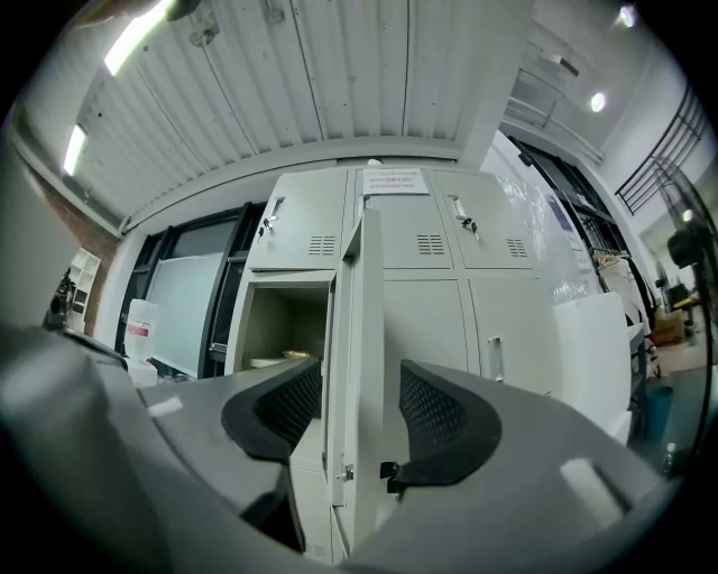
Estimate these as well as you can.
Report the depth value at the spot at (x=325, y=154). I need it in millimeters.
1248 mm
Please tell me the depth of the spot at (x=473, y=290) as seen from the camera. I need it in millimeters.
369 mm
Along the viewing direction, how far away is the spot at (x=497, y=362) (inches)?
11.9 in
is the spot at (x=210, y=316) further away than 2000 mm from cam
no
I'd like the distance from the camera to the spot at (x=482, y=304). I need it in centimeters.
35.5 cm
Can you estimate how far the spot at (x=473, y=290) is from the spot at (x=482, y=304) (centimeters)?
3.9 cm
